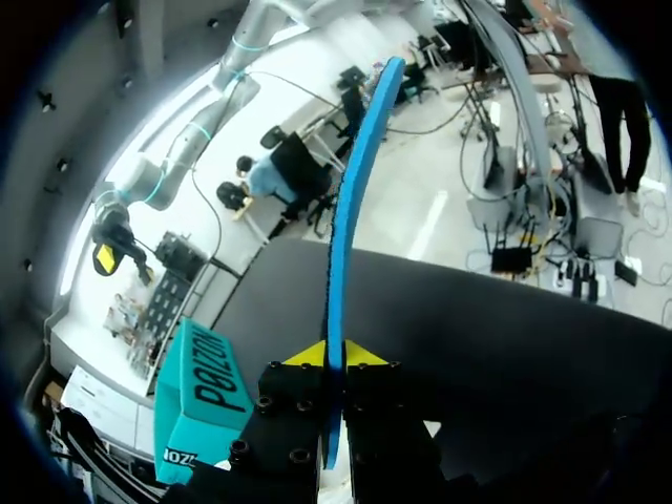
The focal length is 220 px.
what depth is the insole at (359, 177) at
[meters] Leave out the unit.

0.082

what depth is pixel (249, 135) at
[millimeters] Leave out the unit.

2645

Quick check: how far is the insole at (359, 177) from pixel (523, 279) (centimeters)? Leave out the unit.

97.0

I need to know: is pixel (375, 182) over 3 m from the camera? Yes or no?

No

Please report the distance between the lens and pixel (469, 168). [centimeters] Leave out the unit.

139.5

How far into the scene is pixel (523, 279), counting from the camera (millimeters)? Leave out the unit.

676

